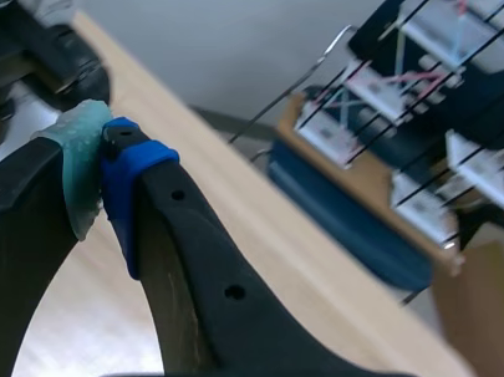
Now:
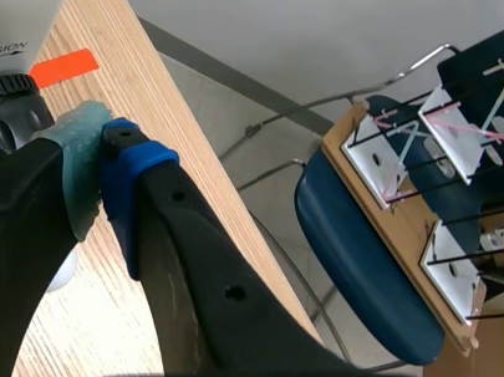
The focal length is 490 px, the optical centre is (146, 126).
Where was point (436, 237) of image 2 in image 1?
[395, 182]
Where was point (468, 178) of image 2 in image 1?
[397, 121]
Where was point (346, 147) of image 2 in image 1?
[297, 129]
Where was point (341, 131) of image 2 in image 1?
[289, 117]
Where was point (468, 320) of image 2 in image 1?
[446, 243]
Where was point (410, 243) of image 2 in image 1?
[375, 191]
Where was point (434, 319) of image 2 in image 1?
[419, 250]
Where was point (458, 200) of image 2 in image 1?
[401, 146]
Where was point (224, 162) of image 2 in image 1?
hidden
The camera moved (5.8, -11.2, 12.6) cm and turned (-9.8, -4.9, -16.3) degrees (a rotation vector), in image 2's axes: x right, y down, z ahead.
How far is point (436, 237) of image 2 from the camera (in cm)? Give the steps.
Same point in image 1: (395, 182)
Lens distortion: small
With the camera's turn undone = (395, 182) rotated by (9.8, 4.9, 16.3) degrees = (430, 175)
Disparity in y = 175 - 237 = -62 px
Pixels from centre = 175 - 126 = 49 px
Depth = (focal length * move down - pixels from centre * move ahead) / disparity = (490 * (-11.2) - 49 * 12.6) / (-62) = (-5488 - 617.4) / (-62) = -6105.4 / (-62) = 98.5 cm
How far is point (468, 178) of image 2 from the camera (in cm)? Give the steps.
Same point in image 1: (397, 121)
Lens distortion: too large to triangulate
Depth by eye ≈ 84.6 cm
